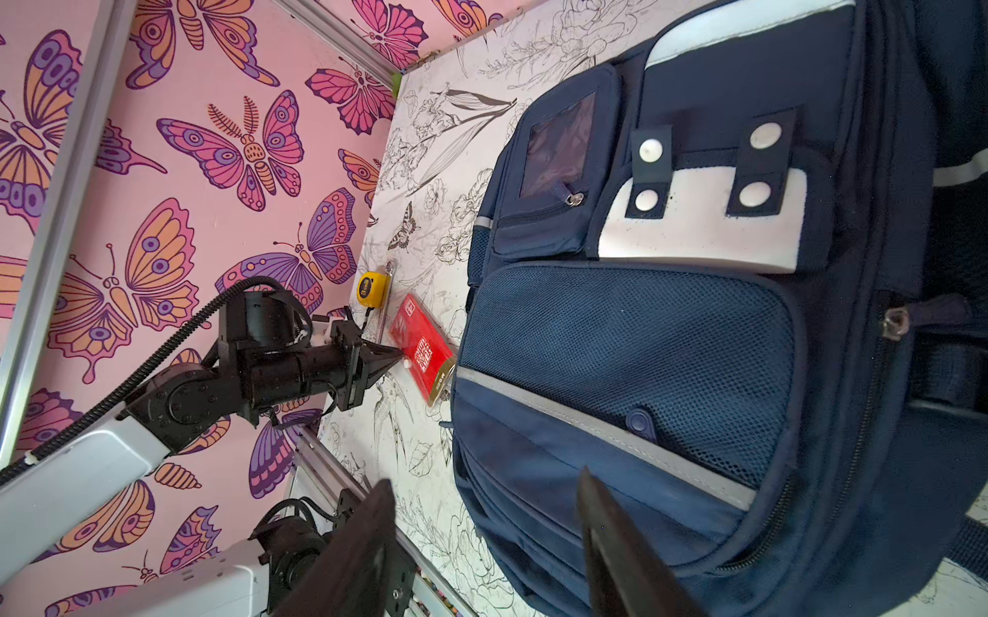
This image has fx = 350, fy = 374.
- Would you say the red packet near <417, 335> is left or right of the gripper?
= left
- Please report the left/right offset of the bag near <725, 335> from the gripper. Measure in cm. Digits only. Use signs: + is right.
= +13.0
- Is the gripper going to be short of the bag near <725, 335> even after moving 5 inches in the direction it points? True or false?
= False
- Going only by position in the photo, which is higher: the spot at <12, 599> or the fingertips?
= The fingertips
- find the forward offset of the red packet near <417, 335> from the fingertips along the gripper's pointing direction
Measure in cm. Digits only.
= 37.9
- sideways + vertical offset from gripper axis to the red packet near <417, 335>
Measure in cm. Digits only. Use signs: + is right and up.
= [-9.5, -18.8]
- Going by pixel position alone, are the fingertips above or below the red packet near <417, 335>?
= Below
